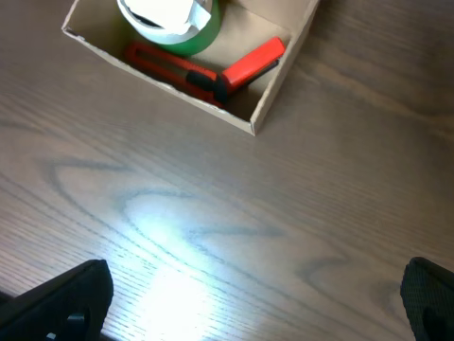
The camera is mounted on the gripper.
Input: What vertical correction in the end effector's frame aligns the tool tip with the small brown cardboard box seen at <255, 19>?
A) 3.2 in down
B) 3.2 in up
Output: B
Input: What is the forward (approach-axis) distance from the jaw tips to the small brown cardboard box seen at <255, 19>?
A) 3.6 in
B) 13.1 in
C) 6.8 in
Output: B
